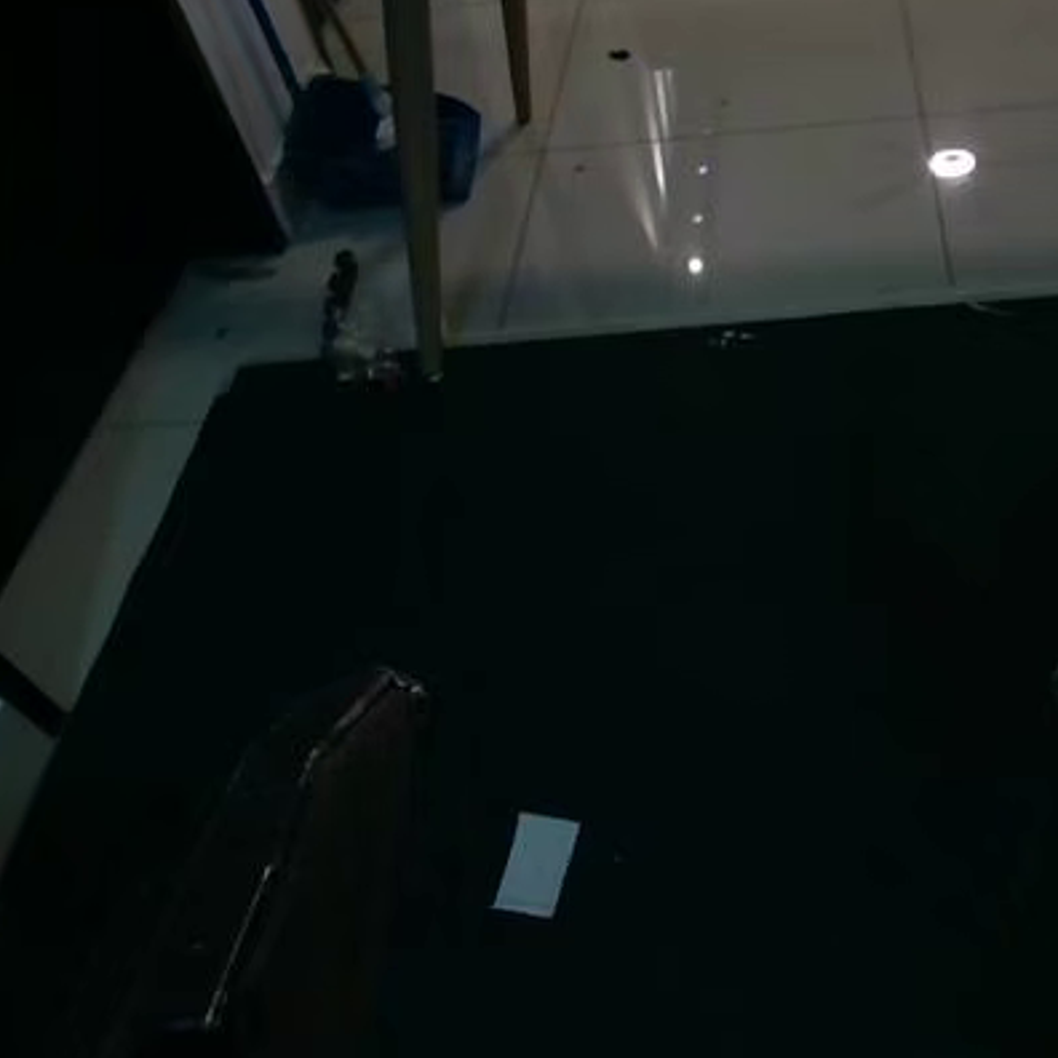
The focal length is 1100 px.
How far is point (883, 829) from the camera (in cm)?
87.5
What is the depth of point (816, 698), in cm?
95.6
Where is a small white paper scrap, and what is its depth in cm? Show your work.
Pixel: (543, 842)
Opposite edges: (523, 911), (550, 819)
Span in pixels = √((550 - 523)² + (911 - 819)²) = 96 px
Physical span ≈ 7.7 cm
Distance = focal length · physical span / span in pixels = 1100 · 7.7 / 96 = 88.2 cm
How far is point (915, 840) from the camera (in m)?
0.866
